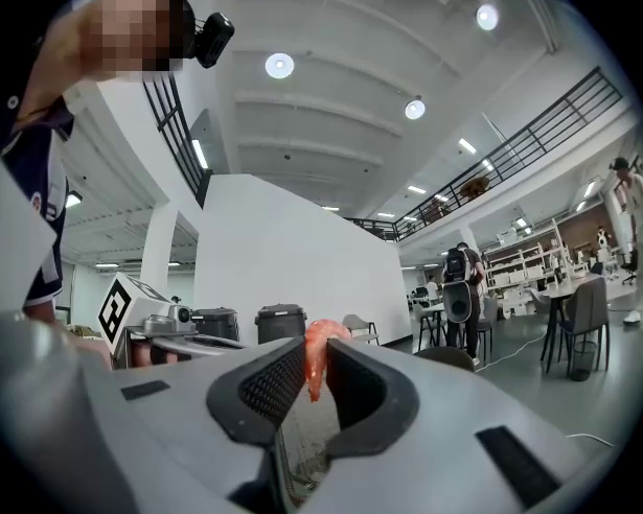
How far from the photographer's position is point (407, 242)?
191.31 inches

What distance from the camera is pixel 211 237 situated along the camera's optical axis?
2186mm

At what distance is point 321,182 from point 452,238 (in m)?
5.075

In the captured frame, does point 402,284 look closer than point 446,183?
Yes

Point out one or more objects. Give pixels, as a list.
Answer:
- shrimp [316,361]

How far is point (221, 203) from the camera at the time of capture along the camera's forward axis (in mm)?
2365

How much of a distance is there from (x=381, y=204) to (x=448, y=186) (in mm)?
3013

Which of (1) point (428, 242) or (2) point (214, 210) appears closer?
(2) point (214, 210)

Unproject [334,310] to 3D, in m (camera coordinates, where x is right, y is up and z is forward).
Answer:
(0.209, -0.893, 2.533)

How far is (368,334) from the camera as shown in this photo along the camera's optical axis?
2.308 m

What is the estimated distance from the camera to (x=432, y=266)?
21.883ft

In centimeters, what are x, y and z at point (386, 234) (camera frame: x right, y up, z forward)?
(231.9, 80.4, 540.2)

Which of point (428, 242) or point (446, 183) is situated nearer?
point (428, 242)

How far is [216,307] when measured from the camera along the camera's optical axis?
6.427 ft

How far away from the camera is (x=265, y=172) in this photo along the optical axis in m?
5.098

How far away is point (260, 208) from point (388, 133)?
5.035 metres

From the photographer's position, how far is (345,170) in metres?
5.597

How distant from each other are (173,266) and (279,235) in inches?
129.52
